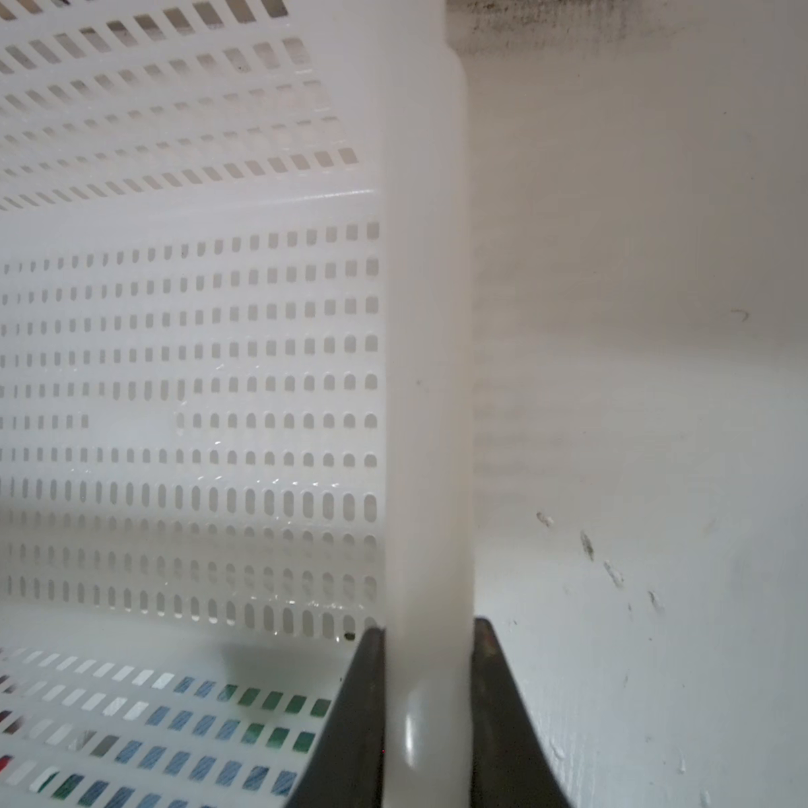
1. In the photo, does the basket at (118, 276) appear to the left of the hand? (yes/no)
Yes
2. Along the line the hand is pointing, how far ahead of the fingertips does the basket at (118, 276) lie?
Approximately 16.5 centimeters.
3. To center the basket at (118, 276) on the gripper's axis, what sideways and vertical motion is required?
Left 14.8 centimeters, then up 3.8 centimeters.
